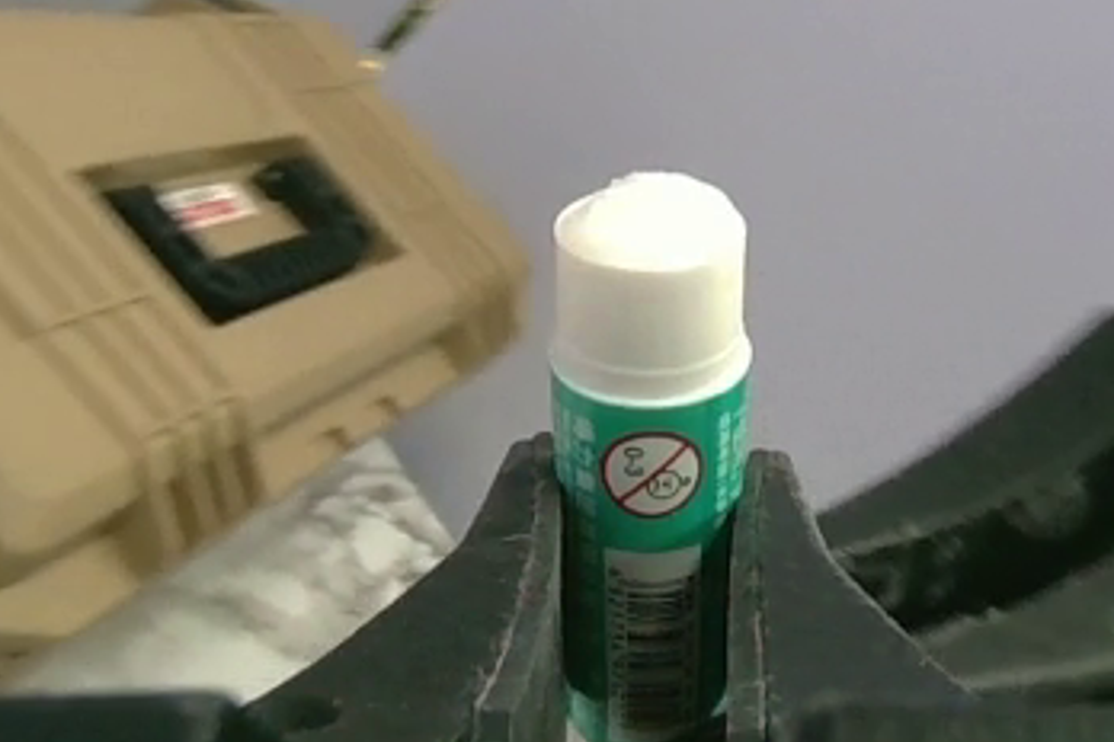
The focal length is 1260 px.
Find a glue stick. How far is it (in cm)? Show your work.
Location: (645, 350)
Opposite edges: (558, 465), (741, 465)
Size in pixels = 741 - 558 = 183 px
True size ≈ 1.8 cm
Distance from the camera = focal length · true size / size in pixels = 1260 · 1.8 / 183 = 12.4 cm
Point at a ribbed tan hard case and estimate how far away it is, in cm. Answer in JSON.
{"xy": [56, 289], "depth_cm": 41.4}
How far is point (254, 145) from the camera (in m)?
0.583
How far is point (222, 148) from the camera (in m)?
0.561
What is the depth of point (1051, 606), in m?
0.166
